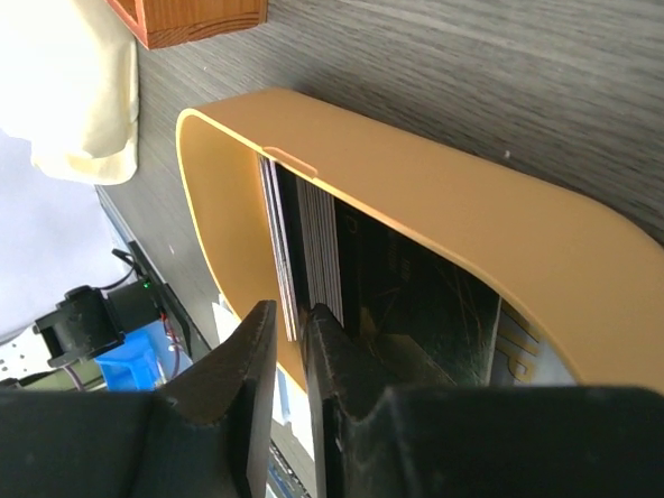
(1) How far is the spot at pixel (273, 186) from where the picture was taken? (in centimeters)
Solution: 16.2 cm
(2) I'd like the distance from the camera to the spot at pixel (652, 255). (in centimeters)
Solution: 9.4 cm
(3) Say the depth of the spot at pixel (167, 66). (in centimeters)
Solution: 30.0 cm
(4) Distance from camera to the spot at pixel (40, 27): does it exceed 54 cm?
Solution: no
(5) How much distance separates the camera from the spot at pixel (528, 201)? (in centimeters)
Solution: 10.2 cm
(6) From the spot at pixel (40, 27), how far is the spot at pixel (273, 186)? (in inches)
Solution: 10.1 in
